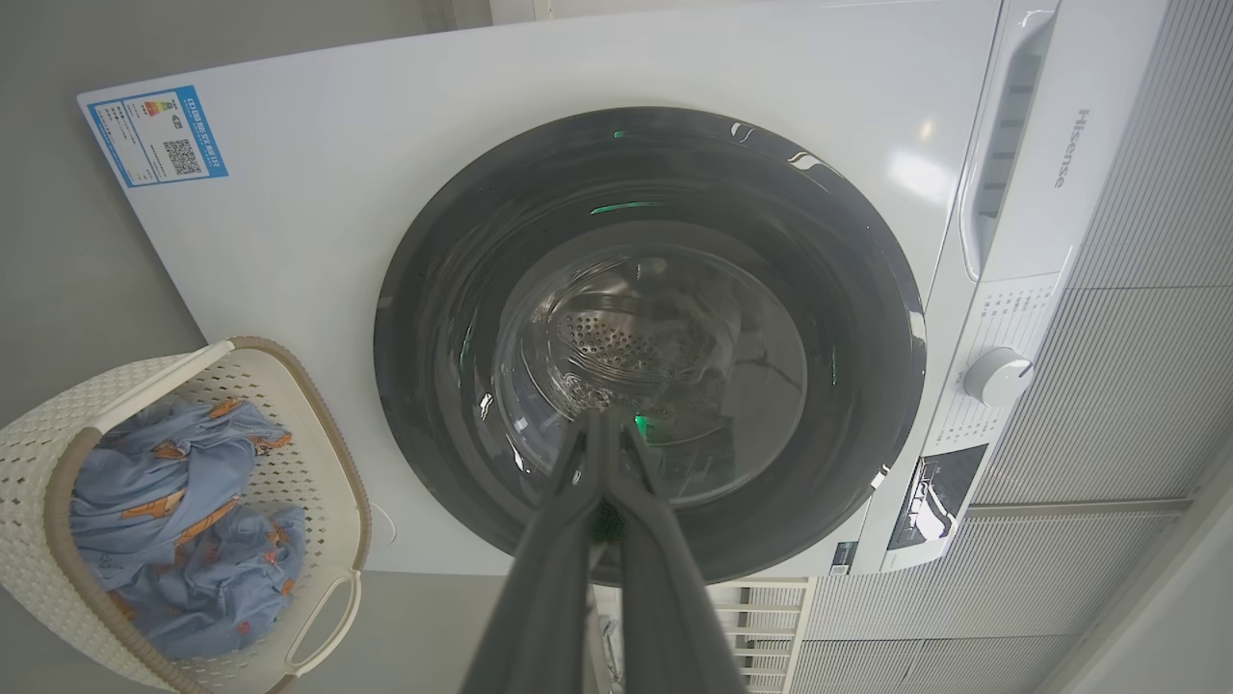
Query: From this vantage point, how far off is the white dial at (x=998, y=375) in centimeters? No need to be exact. Digits only.
Result: 40
Query: Is the white dial at (x=998, y=375) small enough across to fit a 2.1 cm opening? Yes or no?
Result: No.
Query: distance from camera to the door at (x=867, y=386) in centimeters? No need to be exact. Digits only.
Result: 39
Query: Could you work out the distance between the door at (x=867, y=386) and the white dial at (x=998, y=375) in centimeters? No need to be exact. Digits only.
Result: 12
